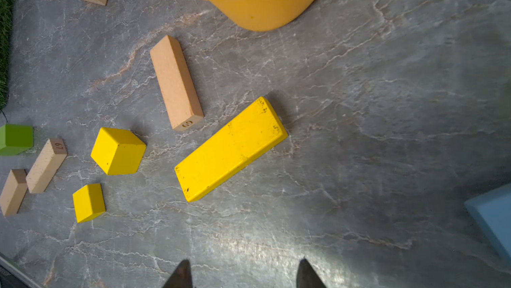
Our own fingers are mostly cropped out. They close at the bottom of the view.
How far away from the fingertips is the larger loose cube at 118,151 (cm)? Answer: ~15.5 centimetres
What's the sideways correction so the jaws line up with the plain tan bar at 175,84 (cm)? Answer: left: 5.7 centimetres
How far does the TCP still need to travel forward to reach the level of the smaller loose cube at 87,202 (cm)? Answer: ~12.2 centimetres
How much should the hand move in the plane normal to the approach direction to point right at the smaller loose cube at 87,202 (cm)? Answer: left: 16.1 centimetres, down: 6.6 centimetres
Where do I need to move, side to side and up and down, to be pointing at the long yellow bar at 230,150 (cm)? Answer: left: 0.9 centimetres, up: 1.3 centimetres
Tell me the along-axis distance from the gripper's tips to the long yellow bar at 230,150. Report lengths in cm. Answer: ~8.0 centimetres
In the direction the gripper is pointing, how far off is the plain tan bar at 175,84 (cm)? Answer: ~12.6 centimetres
